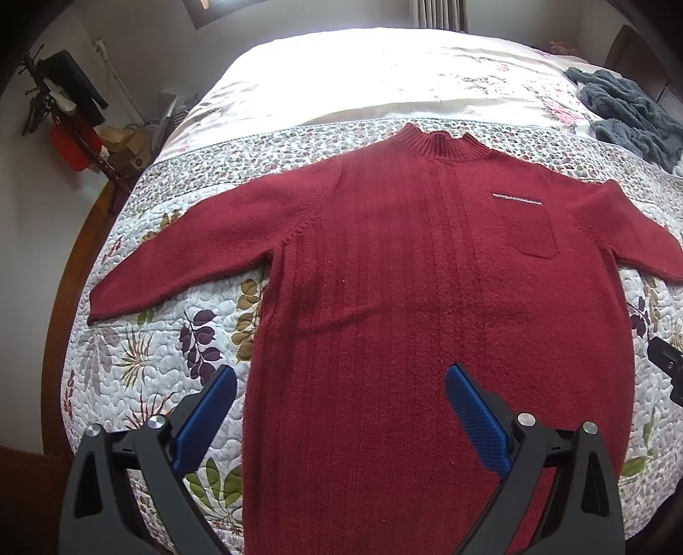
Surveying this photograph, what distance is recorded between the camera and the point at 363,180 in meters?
0.341

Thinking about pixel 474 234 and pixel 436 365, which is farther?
pixel 474 234

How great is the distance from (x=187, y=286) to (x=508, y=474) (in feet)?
1.153

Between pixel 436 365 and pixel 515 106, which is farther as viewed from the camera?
pixel 515 106

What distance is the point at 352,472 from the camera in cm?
19.1

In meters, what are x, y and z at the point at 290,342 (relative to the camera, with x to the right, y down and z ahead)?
(-0.050, 0.050, 0.248)

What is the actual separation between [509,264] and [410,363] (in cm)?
16.1

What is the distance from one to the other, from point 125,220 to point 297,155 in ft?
1.394

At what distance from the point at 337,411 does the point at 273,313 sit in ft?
0.370

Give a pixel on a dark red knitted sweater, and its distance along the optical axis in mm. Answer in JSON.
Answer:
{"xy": [406, 265], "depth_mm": 271}

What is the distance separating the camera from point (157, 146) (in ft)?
4.748

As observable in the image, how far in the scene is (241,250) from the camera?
30.6 cm

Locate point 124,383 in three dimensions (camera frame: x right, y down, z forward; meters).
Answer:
(-0.307, 0.131, 0.259)

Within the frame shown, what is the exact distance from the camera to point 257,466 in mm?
197

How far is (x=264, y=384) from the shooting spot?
0.229 meters

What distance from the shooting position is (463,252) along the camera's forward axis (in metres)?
0.268

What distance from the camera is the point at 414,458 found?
190 mm

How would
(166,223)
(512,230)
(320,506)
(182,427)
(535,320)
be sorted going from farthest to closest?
(166,223) → (512,230) → (535,320) → (320,506) → (182,427)

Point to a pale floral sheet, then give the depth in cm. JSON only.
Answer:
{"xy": [363, 73], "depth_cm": 52.6}
